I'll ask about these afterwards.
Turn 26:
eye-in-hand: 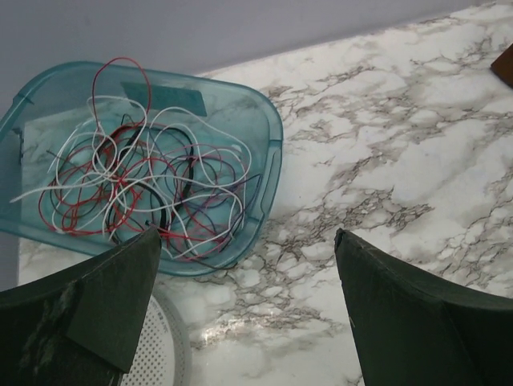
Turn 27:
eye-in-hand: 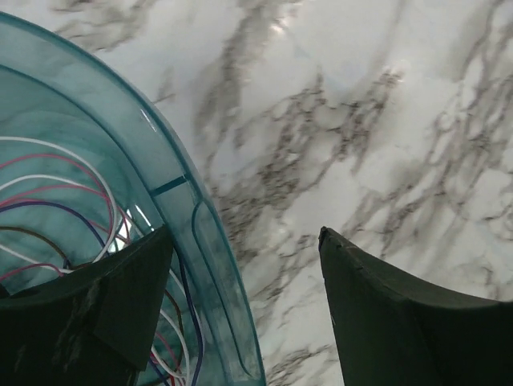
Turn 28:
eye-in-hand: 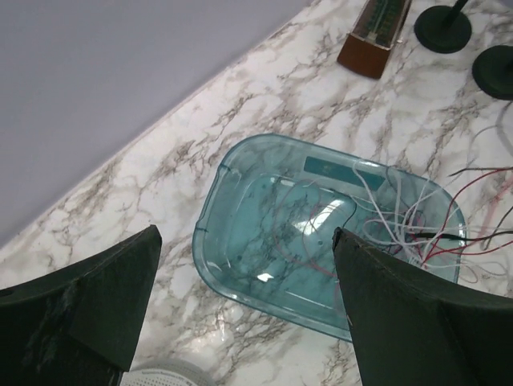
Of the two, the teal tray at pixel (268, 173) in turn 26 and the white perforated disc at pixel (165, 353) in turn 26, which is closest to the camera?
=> Should be the white perforated disc.
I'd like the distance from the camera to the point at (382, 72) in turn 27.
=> Estimated at 20.3 cm.
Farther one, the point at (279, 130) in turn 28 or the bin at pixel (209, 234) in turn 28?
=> The point at (279, 130) in turn 28 is deeper.
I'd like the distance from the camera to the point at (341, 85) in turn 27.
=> I'd estimate 20.0 cm.
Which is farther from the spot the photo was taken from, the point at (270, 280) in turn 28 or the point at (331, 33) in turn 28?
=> The point at (331, 33) in turn 28, I'd say.
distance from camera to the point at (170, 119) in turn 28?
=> Somewhere near 59.0 cm.
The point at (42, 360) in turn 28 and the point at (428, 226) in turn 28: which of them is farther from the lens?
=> The point at (428, 226) in turn 28 is further.
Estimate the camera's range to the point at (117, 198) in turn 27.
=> The point at (117, 198) in turn 27 sits about 18.7 cm away.
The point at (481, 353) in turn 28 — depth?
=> 5.6 cm or so.
